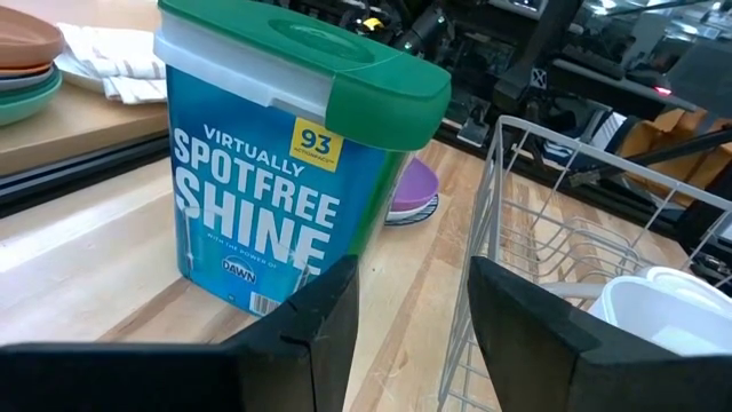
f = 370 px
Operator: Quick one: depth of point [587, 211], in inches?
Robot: Approximately 26.8 in
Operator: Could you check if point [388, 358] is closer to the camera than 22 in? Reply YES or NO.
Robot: YES
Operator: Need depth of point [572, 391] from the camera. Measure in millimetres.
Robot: Approximately 56 mm
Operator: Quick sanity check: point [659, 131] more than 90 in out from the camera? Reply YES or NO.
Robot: NO
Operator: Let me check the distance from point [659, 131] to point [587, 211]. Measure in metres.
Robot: Approximately 1.221 m
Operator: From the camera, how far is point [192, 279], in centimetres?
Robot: Approximately 28.5 cm
